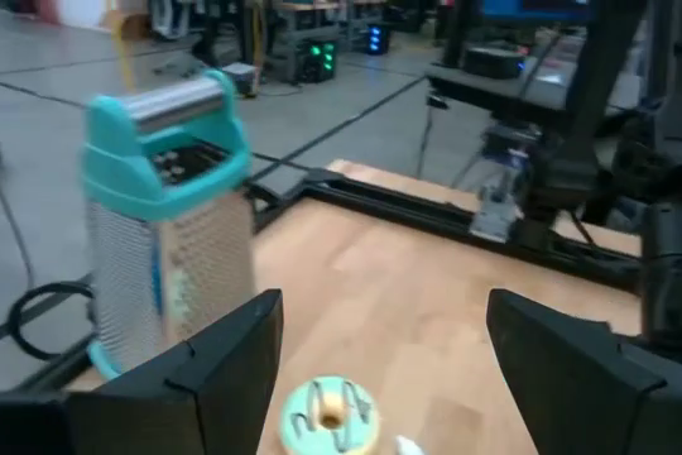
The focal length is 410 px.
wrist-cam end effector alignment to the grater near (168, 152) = 15.8 cm left, 0.2 cm up
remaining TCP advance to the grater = 24.1 cm
